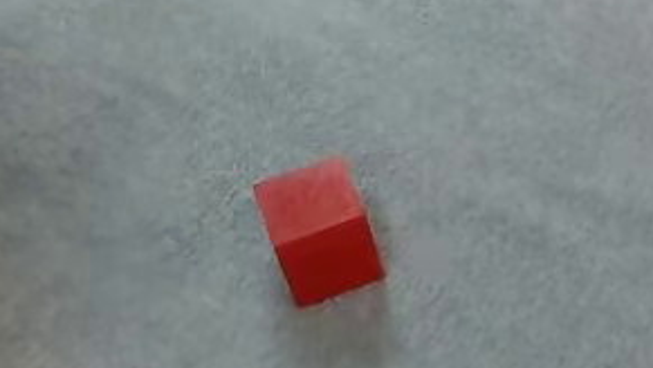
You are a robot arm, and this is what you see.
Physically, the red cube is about 53 millimetres in length.
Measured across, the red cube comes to 38 millimetres.
